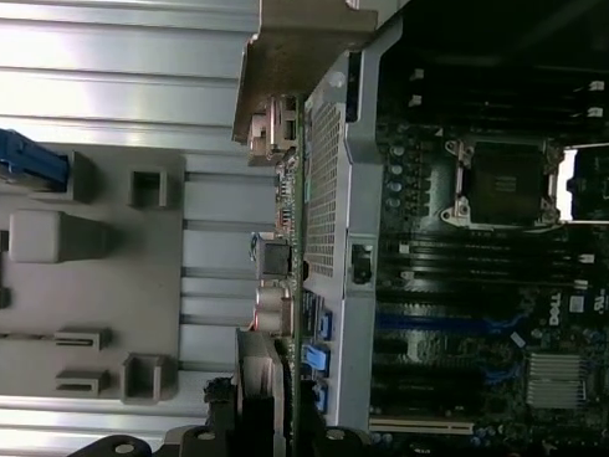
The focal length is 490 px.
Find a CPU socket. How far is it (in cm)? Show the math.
Pixel: (506, 175)
Endpoints: (455, 182), (555, 185)
Apparent span = √((555 − 455)² + (185 − 182)²) = 100 px
Real span ≈ 8.2 cm
Depth = focal length × real span / apparent span = 490 × 8.2 / 100 = 40.2 cm
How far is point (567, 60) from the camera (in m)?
0.375
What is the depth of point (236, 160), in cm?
40.8
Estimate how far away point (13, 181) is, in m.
0.307
